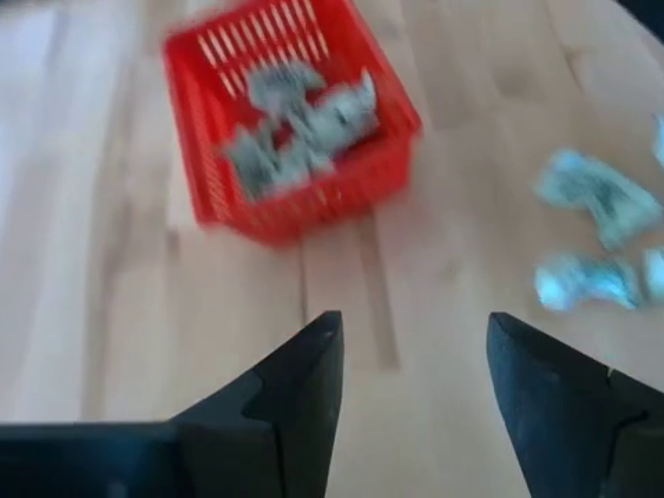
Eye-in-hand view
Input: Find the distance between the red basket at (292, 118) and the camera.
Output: Roughly 0.278m
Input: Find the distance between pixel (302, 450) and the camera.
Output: Roughly 0.070m
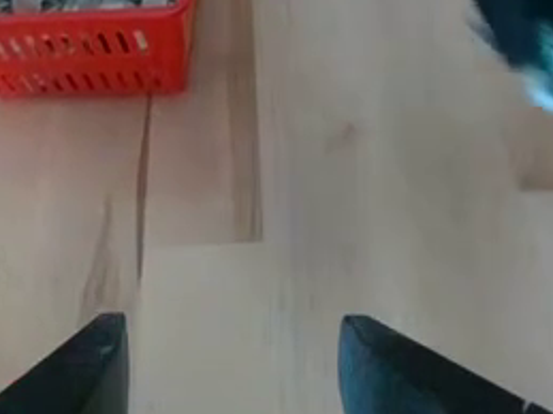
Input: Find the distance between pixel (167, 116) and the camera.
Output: Roughly 0.279m
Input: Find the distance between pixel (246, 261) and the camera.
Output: Roughly 0.242m
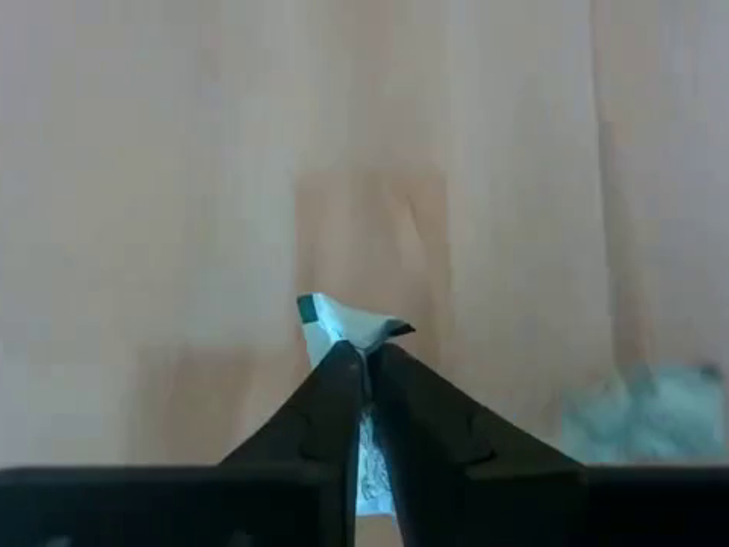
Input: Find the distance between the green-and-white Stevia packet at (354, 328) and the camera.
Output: Roughly 0.117m
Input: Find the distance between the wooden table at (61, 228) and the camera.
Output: Roughly 0.126m
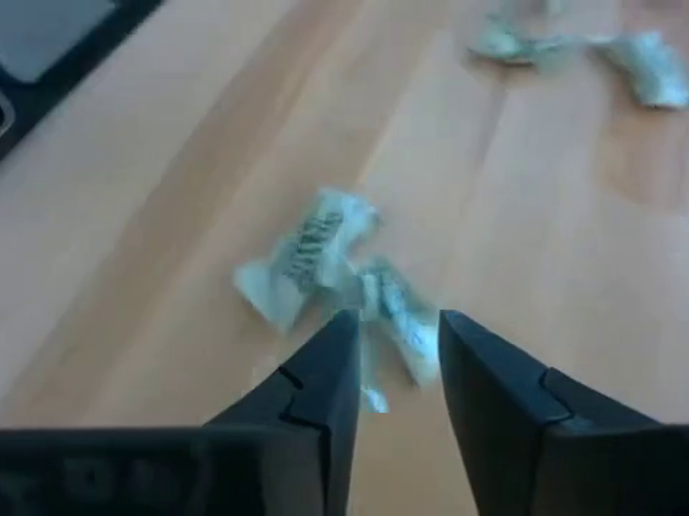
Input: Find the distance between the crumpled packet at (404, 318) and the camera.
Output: Roughly 0.147m
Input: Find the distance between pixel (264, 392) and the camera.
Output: Roughly 0.068m
